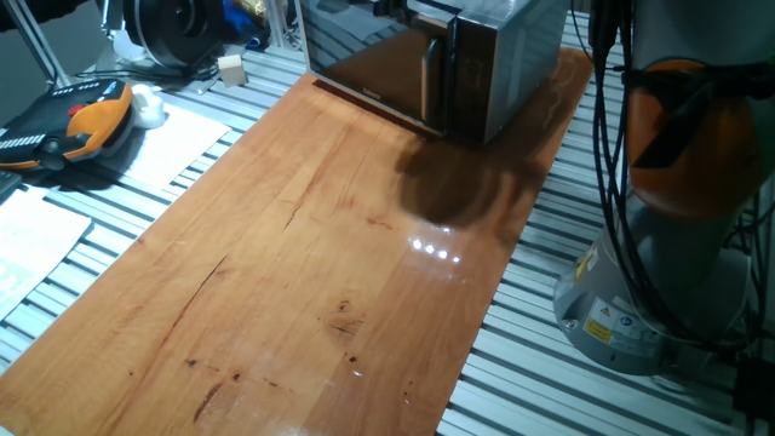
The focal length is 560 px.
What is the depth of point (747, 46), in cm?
44.7
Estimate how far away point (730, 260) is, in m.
0.659
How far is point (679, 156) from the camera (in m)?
0.491
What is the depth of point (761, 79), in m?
0.455
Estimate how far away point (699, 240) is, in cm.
52.9
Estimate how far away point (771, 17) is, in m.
0.440
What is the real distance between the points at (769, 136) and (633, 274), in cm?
24.2
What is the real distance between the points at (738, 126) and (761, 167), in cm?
4.8
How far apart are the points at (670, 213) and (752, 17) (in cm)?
17.5
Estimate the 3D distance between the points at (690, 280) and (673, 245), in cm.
12.9
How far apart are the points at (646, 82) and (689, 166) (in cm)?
8.4
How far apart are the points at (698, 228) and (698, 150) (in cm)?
7.8
